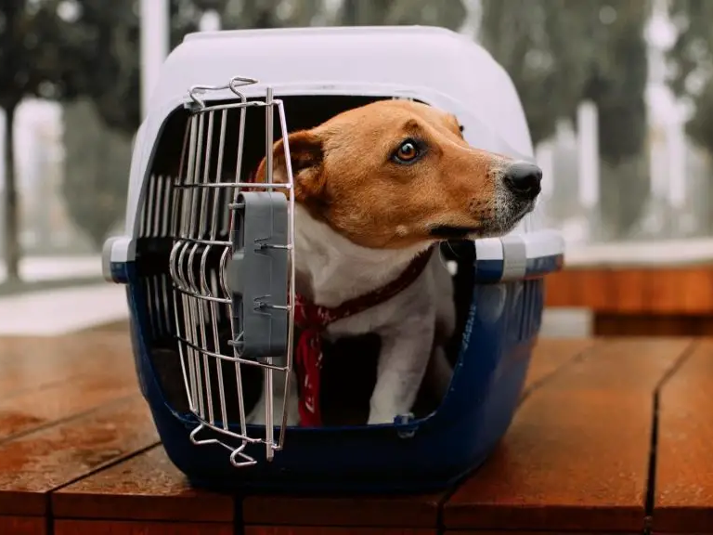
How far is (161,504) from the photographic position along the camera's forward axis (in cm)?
116

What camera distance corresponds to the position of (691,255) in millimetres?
5049

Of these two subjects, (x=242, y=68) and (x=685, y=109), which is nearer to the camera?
(x=242, y=68)

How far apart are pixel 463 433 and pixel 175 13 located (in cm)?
276

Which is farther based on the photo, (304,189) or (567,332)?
(567,332)

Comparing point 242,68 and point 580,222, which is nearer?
point 242,68

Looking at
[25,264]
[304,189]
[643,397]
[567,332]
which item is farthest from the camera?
[567,332]

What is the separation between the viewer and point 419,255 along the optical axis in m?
1.22

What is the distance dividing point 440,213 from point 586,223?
456 cm

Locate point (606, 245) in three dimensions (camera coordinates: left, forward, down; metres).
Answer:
(-1.27, 5.54, -0.11)

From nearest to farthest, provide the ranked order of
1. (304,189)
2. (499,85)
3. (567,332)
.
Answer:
(304,189)
(499,85)
(567,332)

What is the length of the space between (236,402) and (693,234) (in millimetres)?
4785

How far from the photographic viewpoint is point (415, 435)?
1.15 metres

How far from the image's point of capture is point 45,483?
1.22 metres

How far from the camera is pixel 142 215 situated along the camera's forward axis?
1238mm

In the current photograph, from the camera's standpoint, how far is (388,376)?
1.25 metres

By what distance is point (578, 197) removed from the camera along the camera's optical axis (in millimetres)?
5530

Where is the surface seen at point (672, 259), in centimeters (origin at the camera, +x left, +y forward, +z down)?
(-140, 482, -3)

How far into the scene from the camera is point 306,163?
1116 millimetres

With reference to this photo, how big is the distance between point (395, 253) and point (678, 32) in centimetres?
500

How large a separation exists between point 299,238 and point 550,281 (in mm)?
2836

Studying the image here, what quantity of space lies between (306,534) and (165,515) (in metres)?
0.15

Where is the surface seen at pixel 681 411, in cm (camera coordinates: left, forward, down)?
(-52, 173, 23)
